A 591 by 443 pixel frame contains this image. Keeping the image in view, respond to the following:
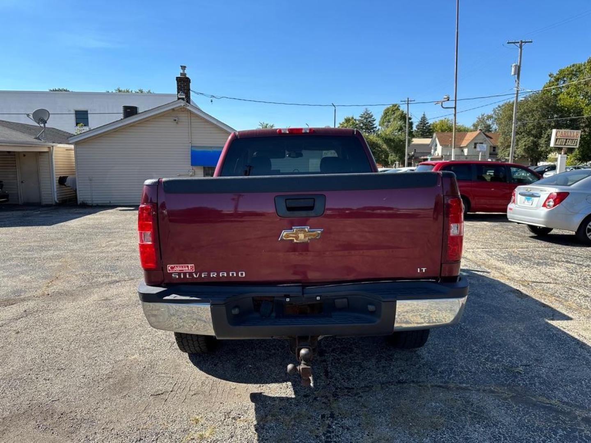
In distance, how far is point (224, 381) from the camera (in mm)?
2904

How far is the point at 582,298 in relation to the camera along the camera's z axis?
15.1ft

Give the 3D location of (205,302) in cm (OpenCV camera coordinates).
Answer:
(-55, 50, 228)

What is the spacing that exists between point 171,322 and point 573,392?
9.52 ft

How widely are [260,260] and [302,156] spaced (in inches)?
74.5

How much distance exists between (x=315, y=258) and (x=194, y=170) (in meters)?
15.3

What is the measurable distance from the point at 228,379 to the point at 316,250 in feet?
4.55

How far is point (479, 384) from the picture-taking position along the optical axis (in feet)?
9.25

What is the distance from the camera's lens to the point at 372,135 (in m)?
68.4

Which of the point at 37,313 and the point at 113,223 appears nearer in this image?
the point at 37,313

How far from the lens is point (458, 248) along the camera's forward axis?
7.88ft

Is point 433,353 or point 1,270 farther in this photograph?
point 1,270

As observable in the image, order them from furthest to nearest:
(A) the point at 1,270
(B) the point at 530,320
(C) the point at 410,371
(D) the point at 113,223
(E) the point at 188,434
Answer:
1. (D) the point at 113,223
2. (A) the point at 1,270
3. (B) the point at 530,320
4. (C) the point at 410,371
5. (E) the point at 188,434

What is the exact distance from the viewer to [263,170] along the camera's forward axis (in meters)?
3.81

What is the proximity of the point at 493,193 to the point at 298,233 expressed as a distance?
34.5 ft

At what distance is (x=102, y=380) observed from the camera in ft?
9.64

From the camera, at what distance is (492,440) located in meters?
2.23

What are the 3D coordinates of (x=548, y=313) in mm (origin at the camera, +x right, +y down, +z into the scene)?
(2832, 1031, 4148)

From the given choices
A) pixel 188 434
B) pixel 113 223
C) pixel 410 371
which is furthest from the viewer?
pixel 113 223

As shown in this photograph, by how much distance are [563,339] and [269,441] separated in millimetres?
2997

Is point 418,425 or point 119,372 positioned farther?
point 119,372

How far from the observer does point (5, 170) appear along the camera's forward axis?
16.5 m

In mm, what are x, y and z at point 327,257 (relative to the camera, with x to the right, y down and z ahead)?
(203, 232, 2365)
